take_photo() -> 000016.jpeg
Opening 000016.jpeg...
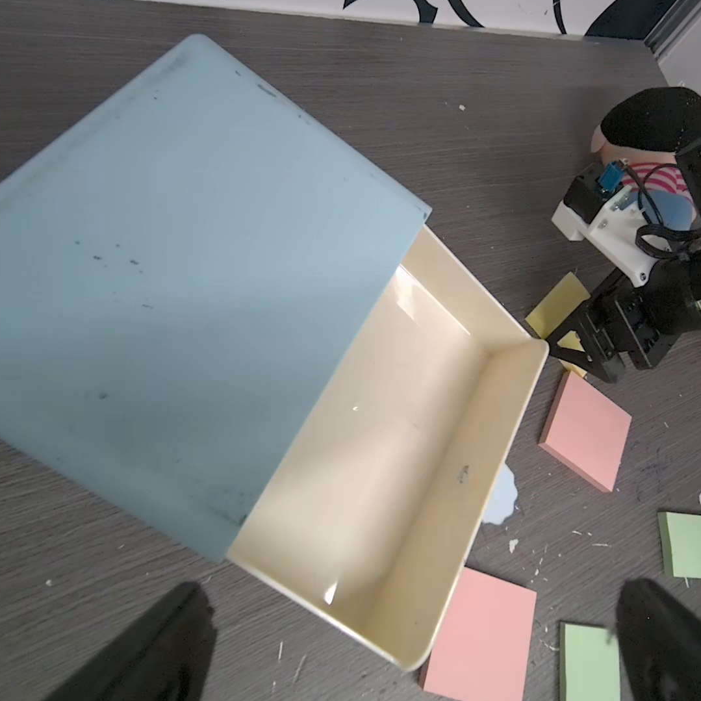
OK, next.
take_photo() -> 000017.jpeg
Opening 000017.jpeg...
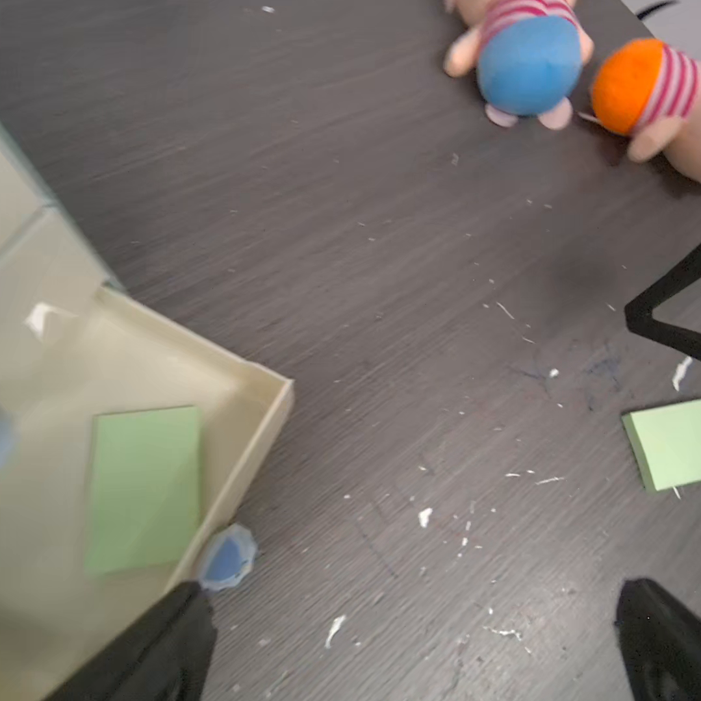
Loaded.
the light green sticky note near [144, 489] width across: 5.9 cm.
